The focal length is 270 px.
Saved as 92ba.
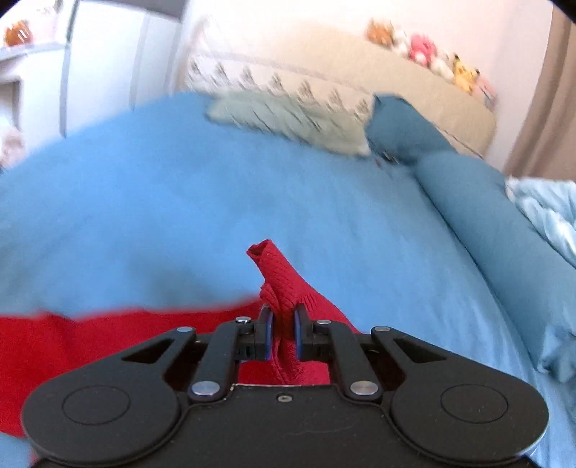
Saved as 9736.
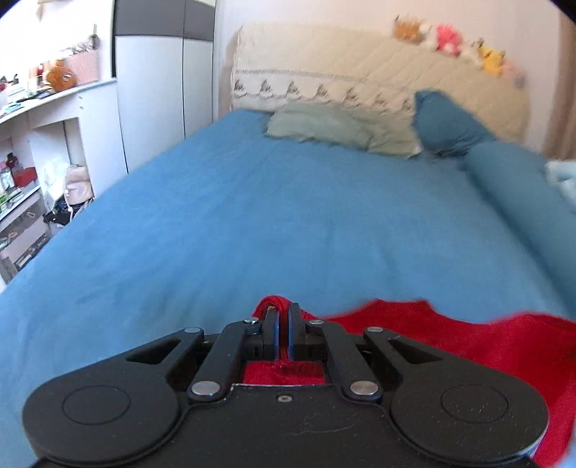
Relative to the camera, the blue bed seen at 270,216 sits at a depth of 0.55 m.
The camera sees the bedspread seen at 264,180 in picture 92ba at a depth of 0.62 m.
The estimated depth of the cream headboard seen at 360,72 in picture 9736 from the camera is 1.13 m.
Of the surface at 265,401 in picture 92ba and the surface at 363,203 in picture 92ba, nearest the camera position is the surface at 265,401 in picture 92ba.
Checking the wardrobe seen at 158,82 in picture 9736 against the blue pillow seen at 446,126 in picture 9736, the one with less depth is the wardrobe.
